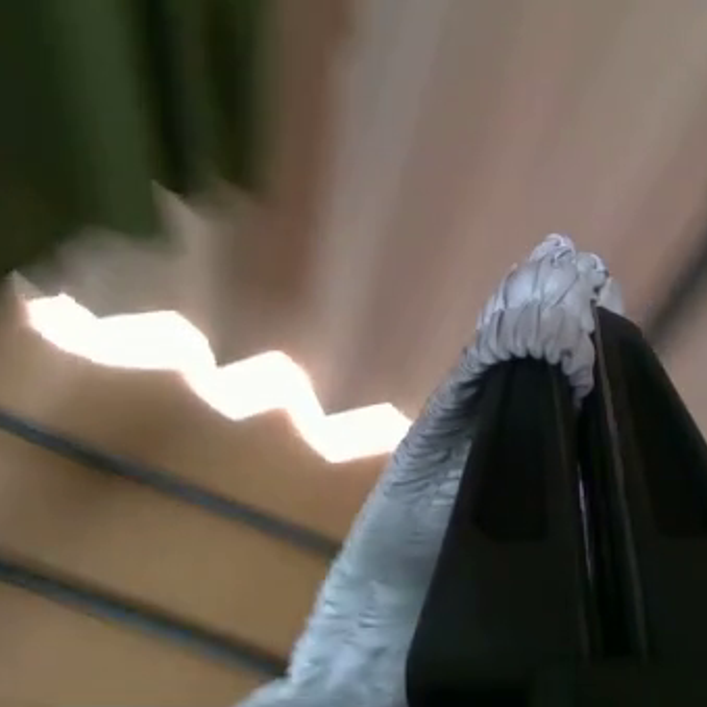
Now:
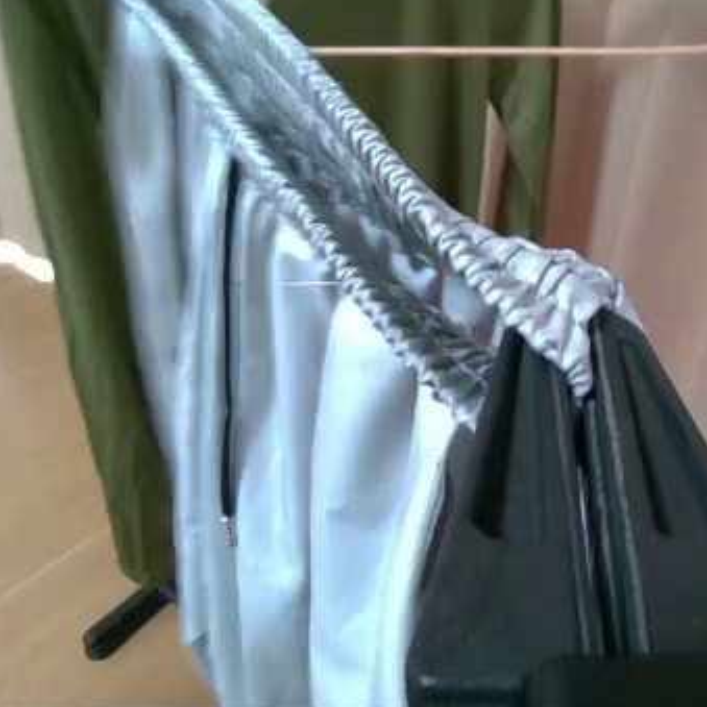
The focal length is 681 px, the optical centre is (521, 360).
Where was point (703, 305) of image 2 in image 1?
[530, 119]
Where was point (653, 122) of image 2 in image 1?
out of view
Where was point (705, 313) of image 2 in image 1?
[531, 130]
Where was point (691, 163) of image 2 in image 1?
out of view
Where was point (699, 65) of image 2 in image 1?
out of view
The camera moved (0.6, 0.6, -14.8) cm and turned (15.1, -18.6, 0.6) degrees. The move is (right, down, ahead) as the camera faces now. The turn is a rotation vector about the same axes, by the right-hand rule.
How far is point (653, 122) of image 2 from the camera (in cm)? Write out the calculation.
In image 1: out of view, so can't triangulate
Estimated depth ≈ 70.3 cm
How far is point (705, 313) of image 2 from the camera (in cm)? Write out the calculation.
In image 1: (531, 130)
Lens distortion: small
Without the rotation = (531, 130) rotated by (-15.1, 18.6, -0.6) degrees = (754, 310)
Parallax in x = 754 - 705 = 49 px
Pixels from centre = 754 - 521 = 233 px
Depth = (focal length * move right - pixels from centre * move ahead) / parallax = (681 * 0.6 - 233 * (-14.8)) / 49 = (408.6 - (-3448.4)) / 49 = 3857 / 49 = 78.7 cm
